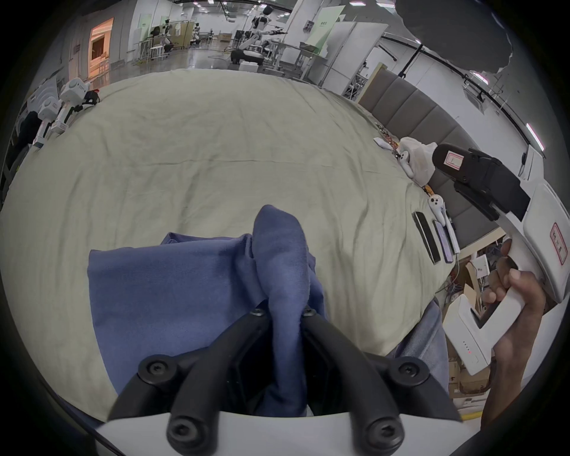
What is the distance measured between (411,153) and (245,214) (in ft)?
2.258

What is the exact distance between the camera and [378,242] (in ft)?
0.920

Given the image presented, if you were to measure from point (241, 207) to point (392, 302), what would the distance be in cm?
28.6

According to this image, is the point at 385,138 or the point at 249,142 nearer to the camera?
the point at 249,142

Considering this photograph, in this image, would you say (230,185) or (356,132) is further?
(356,132)

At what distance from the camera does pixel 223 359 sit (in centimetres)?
4.9

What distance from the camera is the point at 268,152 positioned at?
0.285 metres

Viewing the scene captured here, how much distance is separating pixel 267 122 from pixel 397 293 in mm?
446

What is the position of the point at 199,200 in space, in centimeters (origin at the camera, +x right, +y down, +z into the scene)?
(-11.0, -3.6, 19.7)

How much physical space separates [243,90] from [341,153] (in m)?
0.376

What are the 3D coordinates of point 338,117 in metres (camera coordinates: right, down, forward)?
(0.203, -0.427, 0.534)

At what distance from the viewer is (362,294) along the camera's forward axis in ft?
0.721

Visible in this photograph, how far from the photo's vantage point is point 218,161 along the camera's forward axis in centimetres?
23.6

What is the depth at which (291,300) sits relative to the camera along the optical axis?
3.64 inches

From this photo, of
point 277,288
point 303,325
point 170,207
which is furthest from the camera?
point 170,207

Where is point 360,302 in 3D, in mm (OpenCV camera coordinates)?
(108, 107, 212)

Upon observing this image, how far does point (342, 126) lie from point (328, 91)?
554 mm

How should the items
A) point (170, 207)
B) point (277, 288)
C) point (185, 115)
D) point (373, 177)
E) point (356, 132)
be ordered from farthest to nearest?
point (356, 132), point (373, 177), point (185, 115), point (170, 207), point (277, 288)

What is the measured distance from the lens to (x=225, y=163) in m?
0.239

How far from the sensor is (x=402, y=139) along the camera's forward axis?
22.51 inches

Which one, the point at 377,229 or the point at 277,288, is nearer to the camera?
the point at 277,288

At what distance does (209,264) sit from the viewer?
0.146 metres

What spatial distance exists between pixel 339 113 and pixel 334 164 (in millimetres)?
427
